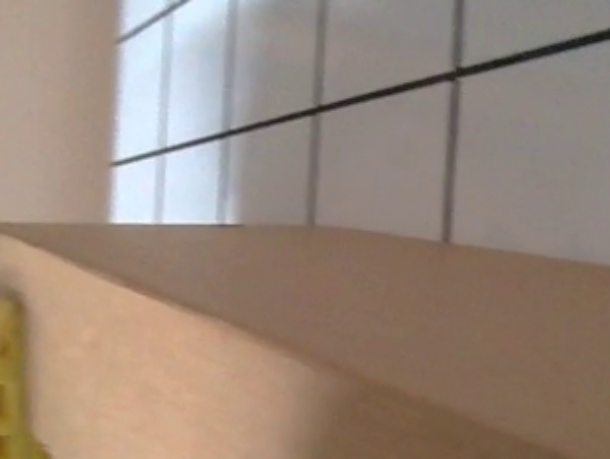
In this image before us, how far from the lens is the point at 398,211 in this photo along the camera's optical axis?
0.334 m

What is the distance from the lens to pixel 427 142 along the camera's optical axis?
32.2 centimetres

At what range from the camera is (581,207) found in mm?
253

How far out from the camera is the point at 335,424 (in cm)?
9.6

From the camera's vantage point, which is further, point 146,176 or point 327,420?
point 146,176

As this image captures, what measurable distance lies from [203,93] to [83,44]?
24.3 cm

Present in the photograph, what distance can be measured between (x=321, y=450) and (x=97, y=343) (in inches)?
3.16

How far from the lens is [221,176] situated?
18.95 inches

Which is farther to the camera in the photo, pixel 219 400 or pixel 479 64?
pixel 479 64

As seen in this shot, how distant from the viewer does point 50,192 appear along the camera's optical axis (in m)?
0.680

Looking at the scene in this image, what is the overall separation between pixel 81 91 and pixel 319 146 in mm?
376

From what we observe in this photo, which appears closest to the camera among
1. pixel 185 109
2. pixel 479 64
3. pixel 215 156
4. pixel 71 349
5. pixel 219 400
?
pixel 219 400

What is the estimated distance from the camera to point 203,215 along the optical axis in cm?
49.6

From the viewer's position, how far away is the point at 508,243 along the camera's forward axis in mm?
279

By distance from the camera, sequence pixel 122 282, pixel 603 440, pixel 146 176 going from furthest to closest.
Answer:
pixel 146 176, pixel 122 282, pixel 603 440

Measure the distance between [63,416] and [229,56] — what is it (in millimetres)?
336

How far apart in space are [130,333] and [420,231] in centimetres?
19.0

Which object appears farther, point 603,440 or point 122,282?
point 122,282

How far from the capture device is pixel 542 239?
0.873 ft

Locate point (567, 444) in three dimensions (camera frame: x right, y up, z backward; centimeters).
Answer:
(2.6, -2.1, -7.3)

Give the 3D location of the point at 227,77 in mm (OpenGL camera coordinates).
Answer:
(-46, 90, -484)

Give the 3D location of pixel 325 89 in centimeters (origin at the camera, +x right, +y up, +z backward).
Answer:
(1.1, 6.8, -39.1)

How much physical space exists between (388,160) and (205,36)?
0.721ft
